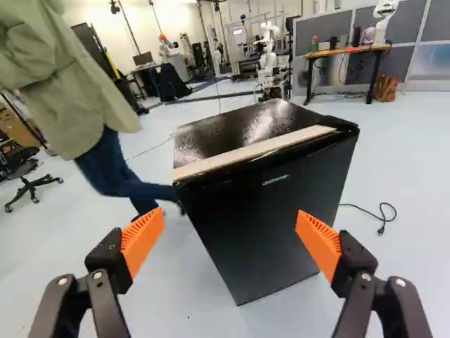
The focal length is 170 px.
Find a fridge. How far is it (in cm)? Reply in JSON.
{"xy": [271, 204], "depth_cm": 46.3}
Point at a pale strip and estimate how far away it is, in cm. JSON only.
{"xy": [252, 152], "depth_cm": 41.6}
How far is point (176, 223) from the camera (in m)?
1.306
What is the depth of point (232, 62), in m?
5.225
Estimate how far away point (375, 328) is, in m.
0.666
